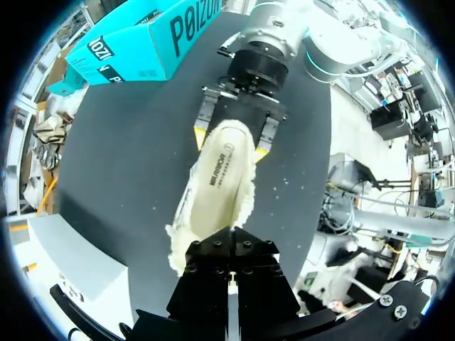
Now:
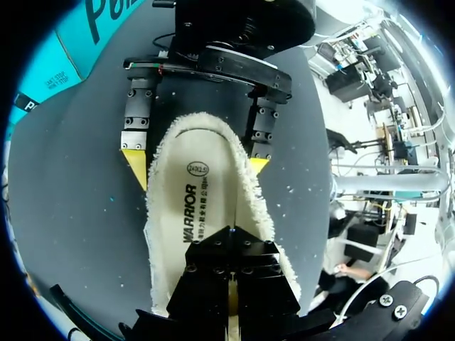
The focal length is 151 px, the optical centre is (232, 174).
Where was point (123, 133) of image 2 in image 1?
[197, 120]
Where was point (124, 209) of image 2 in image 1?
[181, 159]
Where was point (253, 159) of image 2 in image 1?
[258, 149]
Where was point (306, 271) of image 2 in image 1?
[288, 258]
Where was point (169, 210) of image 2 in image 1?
[208, 164]
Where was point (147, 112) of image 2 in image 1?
[211, 113]
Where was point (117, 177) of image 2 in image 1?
[183, 141]
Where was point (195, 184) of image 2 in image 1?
[225, 154]
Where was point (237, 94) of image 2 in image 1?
[263, 113]
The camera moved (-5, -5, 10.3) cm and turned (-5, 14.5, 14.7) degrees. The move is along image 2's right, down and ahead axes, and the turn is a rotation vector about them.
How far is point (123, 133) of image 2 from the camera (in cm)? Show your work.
Same point in image 1: (197, 120)
Lens distortion: too large to triangulate
Depth ≈ 8.4 cm
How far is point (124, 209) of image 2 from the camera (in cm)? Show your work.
Same point in image 1: (181, 159)
Lens distortion: too large to triangulate
Depth ≈ 11.7 cm
